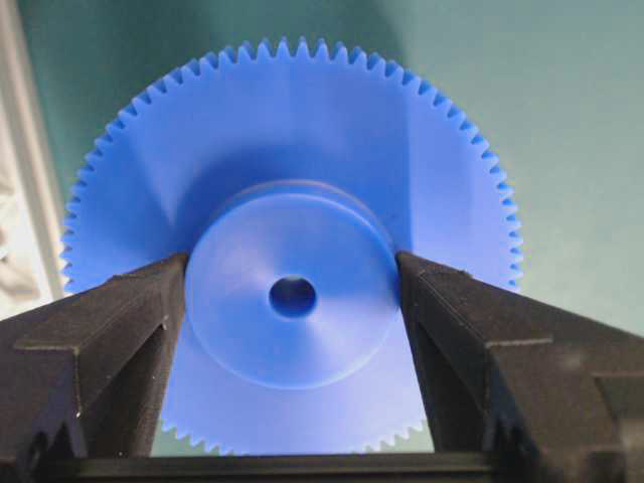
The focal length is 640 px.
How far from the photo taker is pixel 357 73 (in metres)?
0.160

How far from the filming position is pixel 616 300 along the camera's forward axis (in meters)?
0.267

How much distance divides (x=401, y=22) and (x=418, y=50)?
1.1 cm

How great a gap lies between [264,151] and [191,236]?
3.1 cm

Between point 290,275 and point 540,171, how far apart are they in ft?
0.431

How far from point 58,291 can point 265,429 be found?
0.346 feet

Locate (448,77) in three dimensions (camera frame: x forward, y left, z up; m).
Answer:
(0.229, -0.049, 0.057)

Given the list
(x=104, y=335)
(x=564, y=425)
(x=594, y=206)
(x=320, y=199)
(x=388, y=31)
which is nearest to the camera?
(x=564, y=425)

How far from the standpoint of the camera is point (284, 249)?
15.6 centimetres

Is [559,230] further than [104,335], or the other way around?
[559,230]

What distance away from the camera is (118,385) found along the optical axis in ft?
0.433

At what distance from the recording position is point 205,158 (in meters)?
0.165

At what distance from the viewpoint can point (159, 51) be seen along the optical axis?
0.732 feet

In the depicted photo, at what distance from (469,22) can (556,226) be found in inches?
3.47

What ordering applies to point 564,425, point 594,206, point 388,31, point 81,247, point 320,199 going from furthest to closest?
point 594,206 > point 388,31 > point 81,247 > point 320,199 > point 564,425

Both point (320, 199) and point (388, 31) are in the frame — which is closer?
point (320, 199)

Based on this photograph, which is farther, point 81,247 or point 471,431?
point 81,247

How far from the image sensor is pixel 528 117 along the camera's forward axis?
0.774ft

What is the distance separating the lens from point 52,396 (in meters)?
0.089

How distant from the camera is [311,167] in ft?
0.547

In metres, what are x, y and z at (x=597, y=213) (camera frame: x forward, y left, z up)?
(0.252, -0.113, 0.009)

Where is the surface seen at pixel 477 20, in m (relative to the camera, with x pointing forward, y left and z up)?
(0.222, -0.058, 0.075)
